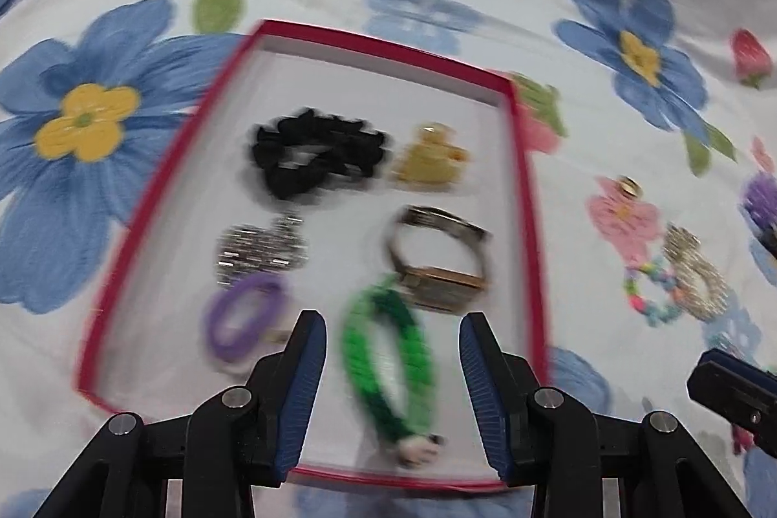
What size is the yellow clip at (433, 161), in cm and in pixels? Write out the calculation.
True size: about 4.0 cm
Opposite edges: (417, 186), (451, 134)
Size in the image = sqrt((451 - 417)^2 + (186 - 134)^2) = 62 px
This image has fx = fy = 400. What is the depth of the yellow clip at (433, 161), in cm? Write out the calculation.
Depth = focal length * true size / size in the image = 400 * 4.0 / 62 = 25.8 cm
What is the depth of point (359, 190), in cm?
24.1
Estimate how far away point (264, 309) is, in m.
0.177
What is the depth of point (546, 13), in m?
0.396
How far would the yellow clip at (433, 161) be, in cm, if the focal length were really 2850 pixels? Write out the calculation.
Depth = focal length * true size / size in the image = 2850 * 4.0 / 62 = 183.9 cm
